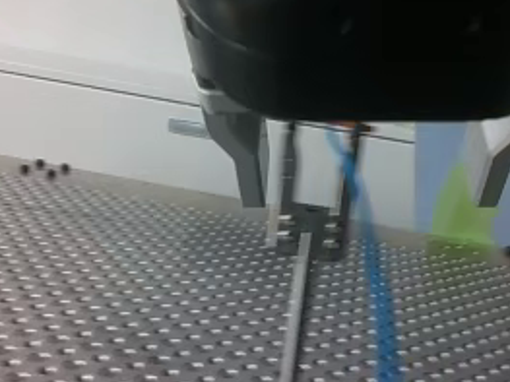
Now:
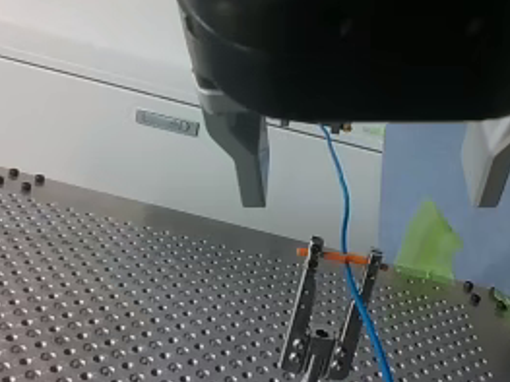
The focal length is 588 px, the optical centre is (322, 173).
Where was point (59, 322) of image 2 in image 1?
[72, 276]
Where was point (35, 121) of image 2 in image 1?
[71, 138]
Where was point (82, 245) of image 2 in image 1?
[102, 217]
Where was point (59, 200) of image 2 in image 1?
[83, 184]
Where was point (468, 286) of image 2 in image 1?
[509, 250]
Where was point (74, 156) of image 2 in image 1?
[110, 169]
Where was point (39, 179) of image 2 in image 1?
[65, 167]
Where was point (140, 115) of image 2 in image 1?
[171, 123]
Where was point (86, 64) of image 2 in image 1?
[117, 79]
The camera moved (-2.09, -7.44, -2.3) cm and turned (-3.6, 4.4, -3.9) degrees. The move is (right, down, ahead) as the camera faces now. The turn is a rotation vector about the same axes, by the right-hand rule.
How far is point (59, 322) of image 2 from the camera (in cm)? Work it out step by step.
Match in image 1: (72, 276)
Lens distortion: small
With the camera's turn undone = (72, 276) rotated by (3.6, -4.4, 3.9) degrees = (14, 222)
Disparity in y = 222 - 322 = -100 px
Pixels from centre = 222 - 173 = 49 px
Depth = (focal length * move down - pixels from centre * move ahead) / disparity = (588 * (-7.44) - 49 * (-2.3)) / (-100) = (-4374.72 - (-112.7)) / (-100) = -4262.02 / (-100) = 42.6 cm
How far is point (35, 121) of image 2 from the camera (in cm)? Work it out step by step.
Match in image 1: (71, 138)
Lens distortion: small
With the camera's turn undone = (71, 138) rotated by (3.6, -4.4, 3.9) degrees = (18, 79)
Disparity in y = 79 - 121 = -42 px
Pixels from centre = 79 - 173 = -94 px
Depth = (focal length * move down - pixels from centre * move ahead) / disparity = (588 * (-7.44) - (-94) * (-2.3)) / (-42) = (-4374.72 - 216.2) / (-42) = -4590.92 / (-42) = 109.3 cm
